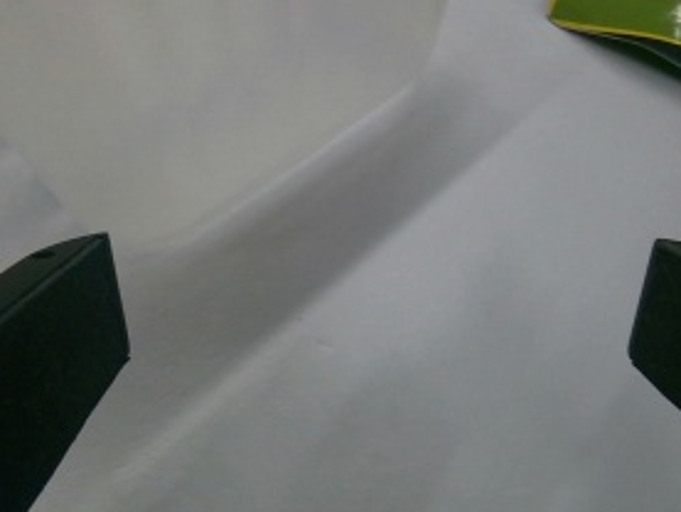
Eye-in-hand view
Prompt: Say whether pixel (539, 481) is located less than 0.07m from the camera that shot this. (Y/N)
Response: N.

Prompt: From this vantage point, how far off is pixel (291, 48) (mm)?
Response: 129mm.

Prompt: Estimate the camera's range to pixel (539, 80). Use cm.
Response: 19.3cm.

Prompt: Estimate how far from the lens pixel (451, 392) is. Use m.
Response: 0.133m.

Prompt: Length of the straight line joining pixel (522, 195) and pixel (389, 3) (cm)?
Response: 6.9cm.

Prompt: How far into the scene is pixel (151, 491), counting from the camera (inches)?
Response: 4.8in.

